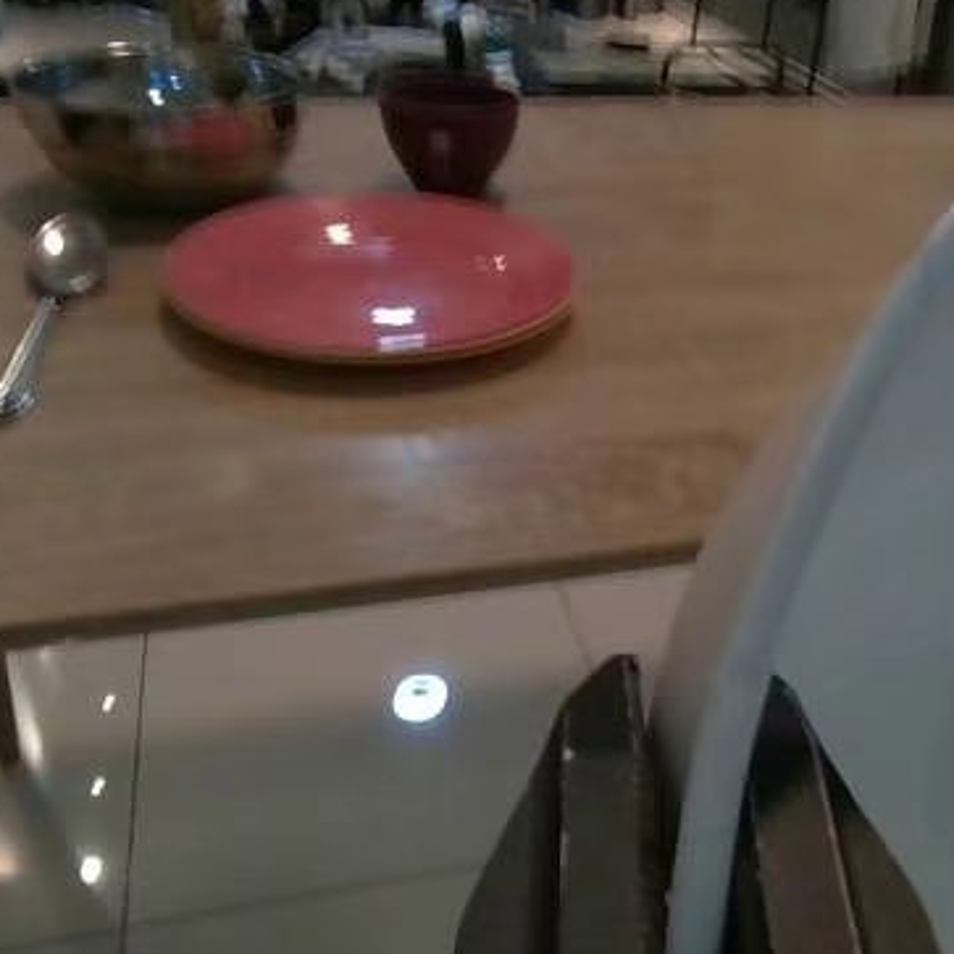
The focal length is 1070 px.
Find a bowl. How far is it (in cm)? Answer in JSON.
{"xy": [116, 140], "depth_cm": 57.4}
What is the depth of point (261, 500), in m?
0.395
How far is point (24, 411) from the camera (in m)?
0.433
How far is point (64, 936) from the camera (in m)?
0.985
